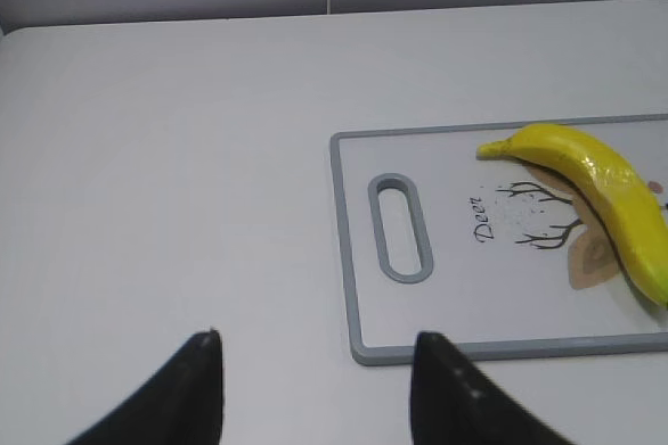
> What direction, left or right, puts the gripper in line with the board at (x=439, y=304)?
right
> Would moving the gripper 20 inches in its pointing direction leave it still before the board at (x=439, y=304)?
no
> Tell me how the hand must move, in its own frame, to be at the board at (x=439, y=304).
right by 3.5 inches, then down by 4.6 inches, then forward by 9.8 inches
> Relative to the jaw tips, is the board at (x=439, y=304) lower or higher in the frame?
higher
